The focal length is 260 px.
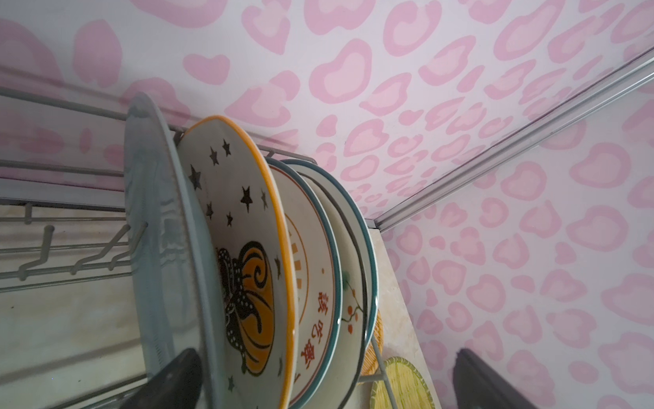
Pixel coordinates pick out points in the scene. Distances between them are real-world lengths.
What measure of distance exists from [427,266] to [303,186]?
1.765 ft

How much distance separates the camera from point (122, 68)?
0.711ft

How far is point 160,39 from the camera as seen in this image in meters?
0.208

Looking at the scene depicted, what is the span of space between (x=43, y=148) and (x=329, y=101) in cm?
28.7

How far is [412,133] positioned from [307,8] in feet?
0.829

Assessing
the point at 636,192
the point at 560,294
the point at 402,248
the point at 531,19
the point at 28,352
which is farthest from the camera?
the point at 402,248

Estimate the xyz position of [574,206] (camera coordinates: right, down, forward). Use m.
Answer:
(0.436, 0.005, 0.469)

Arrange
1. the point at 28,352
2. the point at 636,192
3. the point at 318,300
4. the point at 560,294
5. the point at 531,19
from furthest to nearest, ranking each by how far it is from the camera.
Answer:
1. the point at 560,294
2. the point at 636,192
3. the point at 531,19
4. the point at 28,352
5. the point at 318,300

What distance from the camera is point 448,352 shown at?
23.09 inches

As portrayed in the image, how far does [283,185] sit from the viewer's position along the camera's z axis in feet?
0.689

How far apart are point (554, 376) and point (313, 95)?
603 mm

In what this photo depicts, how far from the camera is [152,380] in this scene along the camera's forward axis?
7.6cm

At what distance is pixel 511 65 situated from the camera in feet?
1.164

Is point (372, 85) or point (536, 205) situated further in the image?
point (536, 205)

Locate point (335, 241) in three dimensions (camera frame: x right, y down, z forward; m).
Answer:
(0.005, 0.023, 0.175)

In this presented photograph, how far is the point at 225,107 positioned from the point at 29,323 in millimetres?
244

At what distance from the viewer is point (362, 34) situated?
0.257 m

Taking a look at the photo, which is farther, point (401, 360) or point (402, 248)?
point (402, 248)

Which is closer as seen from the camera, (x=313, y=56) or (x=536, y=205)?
(x=313, y=56)

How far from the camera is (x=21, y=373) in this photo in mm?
202

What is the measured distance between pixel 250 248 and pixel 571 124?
592 mm

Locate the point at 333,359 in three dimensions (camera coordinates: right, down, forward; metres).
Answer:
(0.004, 0.097, 0.175)

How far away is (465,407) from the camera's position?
8.5 cm
